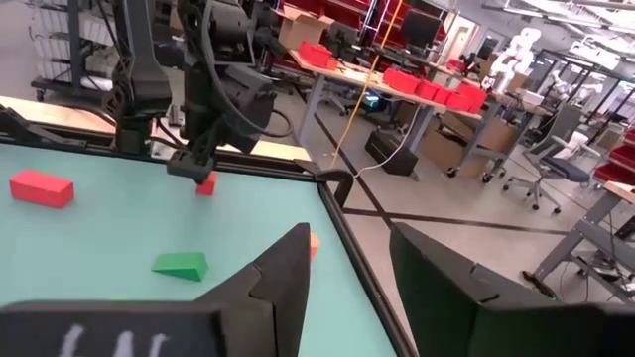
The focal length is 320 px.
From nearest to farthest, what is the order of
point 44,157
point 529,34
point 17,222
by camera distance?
point 17,222, point 44,157, point 529,34

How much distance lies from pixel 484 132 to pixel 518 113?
48.7 centimetres

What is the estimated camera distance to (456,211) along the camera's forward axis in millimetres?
2750

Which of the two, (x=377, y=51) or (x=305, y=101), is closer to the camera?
(x=377, y=51)

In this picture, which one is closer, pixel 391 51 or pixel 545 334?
pixel 545 334

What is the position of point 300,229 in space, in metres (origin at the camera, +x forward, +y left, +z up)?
(0.098, 0.006, -0.015)

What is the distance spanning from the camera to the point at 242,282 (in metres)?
0.06

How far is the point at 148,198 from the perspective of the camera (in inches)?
19.03

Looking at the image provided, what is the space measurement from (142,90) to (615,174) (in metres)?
5.30

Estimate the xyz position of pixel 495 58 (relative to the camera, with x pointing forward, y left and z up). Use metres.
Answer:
(2.935, -1.635, 1.129)

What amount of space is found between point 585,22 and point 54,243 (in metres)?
5.48

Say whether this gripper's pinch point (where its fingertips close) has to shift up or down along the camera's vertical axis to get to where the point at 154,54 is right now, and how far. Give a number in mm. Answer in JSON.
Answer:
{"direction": "up", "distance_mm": 223}

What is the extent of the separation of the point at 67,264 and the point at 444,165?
3.49m

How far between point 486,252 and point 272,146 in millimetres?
2181

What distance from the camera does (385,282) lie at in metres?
1.77

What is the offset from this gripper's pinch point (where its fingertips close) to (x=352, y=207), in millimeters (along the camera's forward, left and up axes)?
(2161, -229, -178)

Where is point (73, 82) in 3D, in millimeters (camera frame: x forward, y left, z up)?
(2046, 1584, 629)

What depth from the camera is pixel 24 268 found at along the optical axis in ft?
1.12

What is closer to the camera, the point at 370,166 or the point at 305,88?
the point at 370,166

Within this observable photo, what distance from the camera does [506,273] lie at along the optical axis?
2216 millimetres

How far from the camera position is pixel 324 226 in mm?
570

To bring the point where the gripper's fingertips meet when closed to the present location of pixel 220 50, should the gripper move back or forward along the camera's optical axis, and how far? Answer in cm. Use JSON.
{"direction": "forward", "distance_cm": 29.0}

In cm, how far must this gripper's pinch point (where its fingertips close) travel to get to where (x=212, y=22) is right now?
36.7

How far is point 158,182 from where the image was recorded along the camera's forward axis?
1.703 ft

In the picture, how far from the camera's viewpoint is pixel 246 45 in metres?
0.42

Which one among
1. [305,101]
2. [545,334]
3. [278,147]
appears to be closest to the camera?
[545,334]

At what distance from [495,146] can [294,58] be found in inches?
89.90
